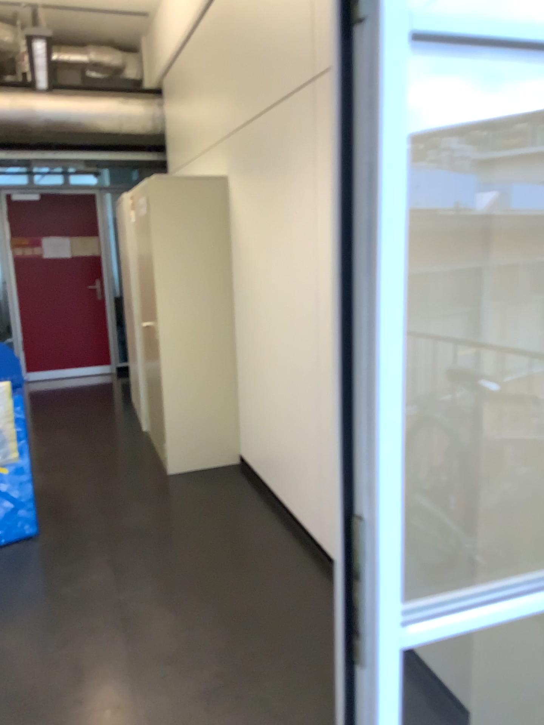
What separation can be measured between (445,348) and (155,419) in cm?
298

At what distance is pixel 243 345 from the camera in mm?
3848

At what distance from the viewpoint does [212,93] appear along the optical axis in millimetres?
4039

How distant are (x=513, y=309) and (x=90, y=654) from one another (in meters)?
1.90

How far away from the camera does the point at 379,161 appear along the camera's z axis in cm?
69

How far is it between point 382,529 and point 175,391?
3.16m

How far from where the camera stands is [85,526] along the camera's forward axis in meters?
3.17

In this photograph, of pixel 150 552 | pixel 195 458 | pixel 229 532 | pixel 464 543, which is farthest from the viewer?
pixel 195 458

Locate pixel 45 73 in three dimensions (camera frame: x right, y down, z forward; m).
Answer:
(-1.46, -1.82, 3.83)

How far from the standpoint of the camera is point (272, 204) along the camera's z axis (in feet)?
9.98

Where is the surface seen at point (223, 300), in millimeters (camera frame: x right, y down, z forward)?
(-309, -358, 3893)

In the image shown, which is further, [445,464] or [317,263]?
[317,263]

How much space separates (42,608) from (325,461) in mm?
1365

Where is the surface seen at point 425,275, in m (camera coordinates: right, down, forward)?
(0.48, -0.25, 1.84)

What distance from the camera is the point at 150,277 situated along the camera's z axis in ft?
13.0

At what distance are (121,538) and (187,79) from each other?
358 cm

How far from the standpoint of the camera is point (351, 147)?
0.73 meters

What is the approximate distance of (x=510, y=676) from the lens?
5.11 feet

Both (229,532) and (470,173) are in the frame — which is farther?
(229,532)

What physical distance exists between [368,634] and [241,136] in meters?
3.15

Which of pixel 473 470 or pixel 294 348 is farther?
pixel 294 348

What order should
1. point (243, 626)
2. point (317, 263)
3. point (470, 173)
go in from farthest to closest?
1. point (317, 263)
2. point (243, 626)
3. point (470, 173)

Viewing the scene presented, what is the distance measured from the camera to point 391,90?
0.68 meters
